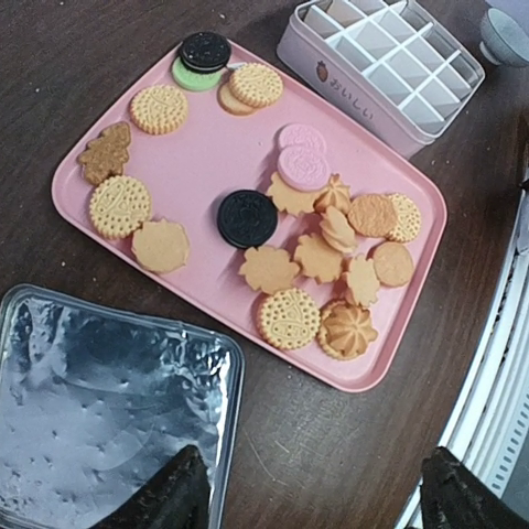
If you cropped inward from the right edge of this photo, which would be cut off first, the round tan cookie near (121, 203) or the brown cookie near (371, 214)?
the brown cookie

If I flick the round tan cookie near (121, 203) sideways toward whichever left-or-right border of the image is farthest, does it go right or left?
right

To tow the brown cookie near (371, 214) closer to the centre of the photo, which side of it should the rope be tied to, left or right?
left

